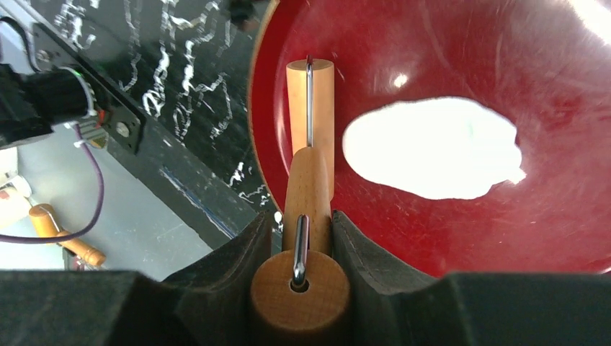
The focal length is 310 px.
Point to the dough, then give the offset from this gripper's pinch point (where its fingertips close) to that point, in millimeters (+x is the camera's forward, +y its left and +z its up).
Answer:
[432, 147], offset (77, -100, 39)

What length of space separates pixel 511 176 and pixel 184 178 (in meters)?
0.350

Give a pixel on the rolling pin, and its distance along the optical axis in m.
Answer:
(310,108), 0.199 m

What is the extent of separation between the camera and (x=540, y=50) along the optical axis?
17.6 cm

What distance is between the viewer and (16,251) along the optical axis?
69.9cm

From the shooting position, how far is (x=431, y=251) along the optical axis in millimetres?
269

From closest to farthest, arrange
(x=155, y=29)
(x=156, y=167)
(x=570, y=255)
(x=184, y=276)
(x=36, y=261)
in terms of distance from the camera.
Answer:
(x=184, y=276)
(x=570, y=255)
(x=155, y=29)
(x=156, y=167)
(x=36, y=261)

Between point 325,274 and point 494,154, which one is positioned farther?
point 494,154

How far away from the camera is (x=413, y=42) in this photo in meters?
0.205

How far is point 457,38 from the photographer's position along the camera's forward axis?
192mm

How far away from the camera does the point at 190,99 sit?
329 mm

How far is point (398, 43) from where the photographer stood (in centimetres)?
21.0

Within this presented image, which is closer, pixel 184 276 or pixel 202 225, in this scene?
pixel 184 276

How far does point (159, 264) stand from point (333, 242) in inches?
20.58

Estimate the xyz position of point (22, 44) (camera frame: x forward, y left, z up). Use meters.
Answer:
(0.432, 0.396, 0.184)

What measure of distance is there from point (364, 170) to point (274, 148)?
86 millimetres

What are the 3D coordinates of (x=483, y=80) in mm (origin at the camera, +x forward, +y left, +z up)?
(195, -112, 60)

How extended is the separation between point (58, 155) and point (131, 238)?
19.5 cm

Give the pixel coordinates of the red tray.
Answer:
(547, 231)

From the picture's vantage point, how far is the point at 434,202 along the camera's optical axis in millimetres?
248
